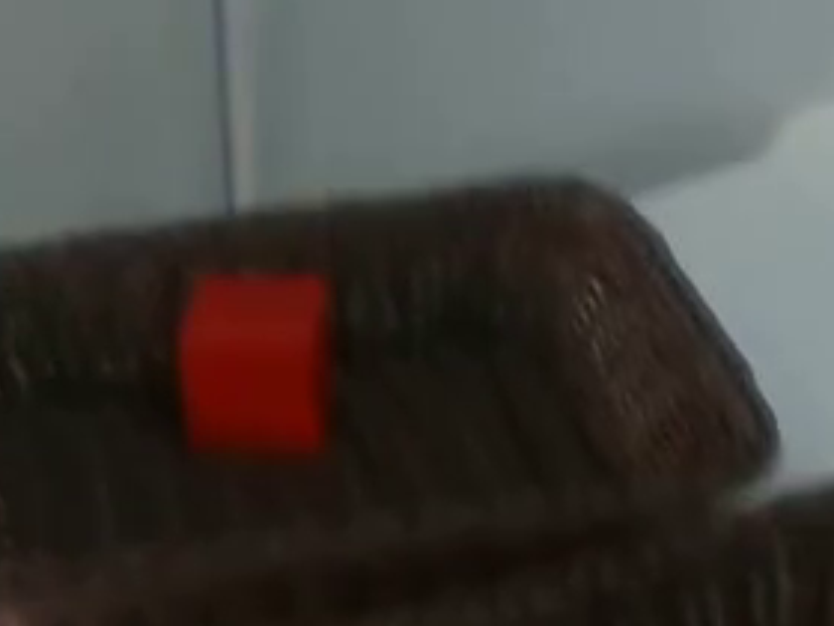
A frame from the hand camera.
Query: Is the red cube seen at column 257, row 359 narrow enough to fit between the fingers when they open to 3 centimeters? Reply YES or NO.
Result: NO
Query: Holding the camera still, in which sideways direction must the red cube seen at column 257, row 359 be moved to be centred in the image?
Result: Right
